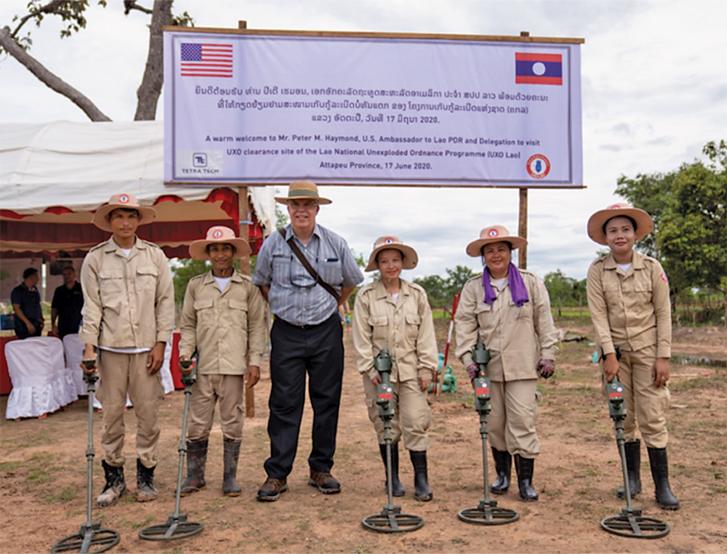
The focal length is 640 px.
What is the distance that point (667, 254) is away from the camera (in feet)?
83.0

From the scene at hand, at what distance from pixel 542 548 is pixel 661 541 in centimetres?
72

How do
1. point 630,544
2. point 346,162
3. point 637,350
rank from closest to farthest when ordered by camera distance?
point 630,544 → point 637,350 → point 346,162

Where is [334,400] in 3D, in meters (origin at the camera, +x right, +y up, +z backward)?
(-0.22, -0.92, -4.72)

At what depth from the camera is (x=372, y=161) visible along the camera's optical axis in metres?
6.96

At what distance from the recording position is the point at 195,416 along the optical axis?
466 cm

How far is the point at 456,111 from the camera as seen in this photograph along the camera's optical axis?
7012 millimetres

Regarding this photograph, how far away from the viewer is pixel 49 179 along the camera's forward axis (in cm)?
687

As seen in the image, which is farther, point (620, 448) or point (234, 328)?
point (234, 328)

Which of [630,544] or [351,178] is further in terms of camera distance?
[351,178]

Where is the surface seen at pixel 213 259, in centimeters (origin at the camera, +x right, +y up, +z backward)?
(-113, 13, -480)

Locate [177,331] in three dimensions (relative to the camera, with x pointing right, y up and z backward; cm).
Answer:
(-323, -95, -1109)

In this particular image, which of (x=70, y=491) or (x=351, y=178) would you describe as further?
(x=351, y=178)

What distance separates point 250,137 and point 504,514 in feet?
15.2

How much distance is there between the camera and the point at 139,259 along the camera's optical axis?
183 inches

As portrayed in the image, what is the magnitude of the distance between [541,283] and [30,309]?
286 inches

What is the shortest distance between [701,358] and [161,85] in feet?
45.0

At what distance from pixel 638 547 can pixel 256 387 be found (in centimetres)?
759

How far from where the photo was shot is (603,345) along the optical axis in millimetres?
4359

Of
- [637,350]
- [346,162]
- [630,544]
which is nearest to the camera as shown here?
[630,544]

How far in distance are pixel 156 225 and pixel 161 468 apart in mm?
5290

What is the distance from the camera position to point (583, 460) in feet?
18.3

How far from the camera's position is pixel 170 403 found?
356 inches
